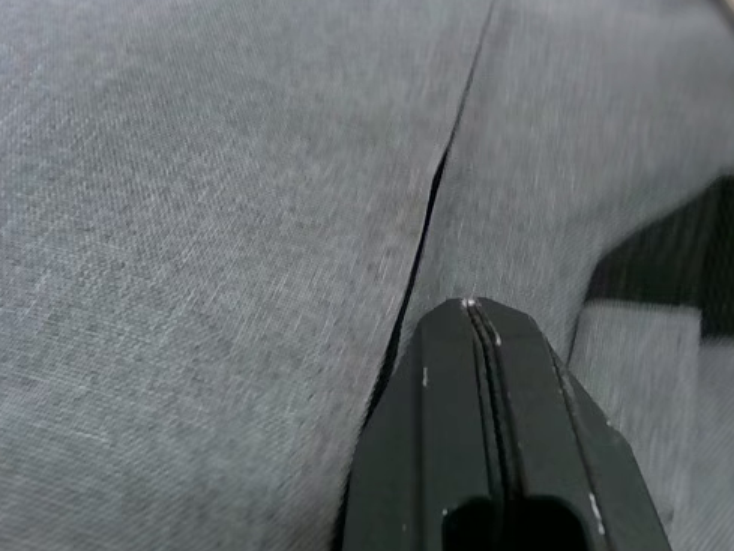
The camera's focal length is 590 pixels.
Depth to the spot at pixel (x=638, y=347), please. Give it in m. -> Close to 0.097 m.
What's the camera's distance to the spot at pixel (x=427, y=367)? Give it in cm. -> Estimated at 7.2 cm.
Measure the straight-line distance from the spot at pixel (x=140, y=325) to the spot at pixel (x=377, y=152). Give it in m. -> ~0.054 m
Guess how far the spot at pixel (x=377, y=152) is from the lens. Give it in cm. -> It's about 11.7 cm away.
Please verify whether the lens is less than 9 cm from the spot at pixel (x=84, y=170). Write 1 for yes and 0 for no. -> 0
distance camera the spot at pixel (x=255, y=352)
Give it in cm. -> I'd estimate 9.1 cm.
